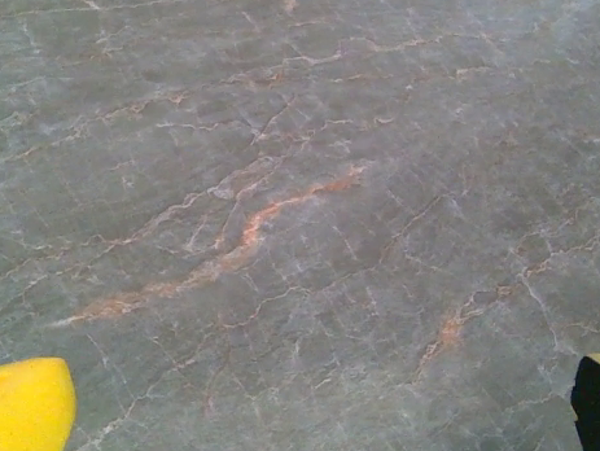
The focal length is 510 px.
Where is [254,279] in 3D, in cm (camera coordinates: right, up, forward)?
(-2.2, -2.6, 25.2)

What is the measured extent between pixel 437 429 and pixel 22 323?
186mm

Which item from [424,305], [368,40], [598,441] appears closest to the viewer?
[598,441]

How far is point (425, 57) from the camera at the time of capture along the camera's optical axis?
0.377m

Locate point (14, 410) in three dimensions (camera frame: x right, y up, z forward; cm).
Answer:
(-4.3, -2.8, 8.0)

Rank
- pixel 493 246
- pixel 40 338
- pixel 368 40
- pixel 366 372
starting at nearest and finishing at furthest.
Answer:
pixel 40 338 < pixel 366 372 < pixel 493 246 < pixel 368 40

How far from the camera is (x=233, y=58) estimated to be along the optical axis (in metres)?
0.328

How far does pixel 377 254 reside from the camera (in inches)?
10.84

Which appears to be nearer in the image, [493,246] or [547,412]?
[547,412]

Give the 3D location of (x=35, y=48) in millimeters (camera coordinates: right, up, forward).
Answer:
(-154, 103, 294)

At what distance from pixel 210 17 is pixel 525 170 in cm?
23.8

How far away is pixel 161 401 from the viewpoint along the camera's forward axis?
21.4cm

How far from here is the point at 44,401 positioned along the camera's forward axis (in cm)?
8.9

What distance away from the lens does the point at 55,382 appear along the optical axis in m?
0.092

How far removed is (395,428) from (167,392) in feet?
0.330

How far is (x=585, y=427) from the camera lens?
93mm

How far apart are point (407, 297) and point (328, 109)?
0.430 feet

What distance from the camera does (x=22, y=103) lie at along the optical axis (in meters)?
0.273

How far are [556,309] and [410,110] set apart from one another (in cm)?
15.4

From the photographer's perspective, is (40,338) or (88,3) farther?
(88,3)

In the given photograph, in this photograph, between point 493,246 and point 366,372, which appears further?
point 493,246

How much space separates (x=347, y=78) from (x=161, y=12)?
0.437ft

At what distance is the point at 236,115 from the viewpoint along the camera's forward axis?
0.303 metres
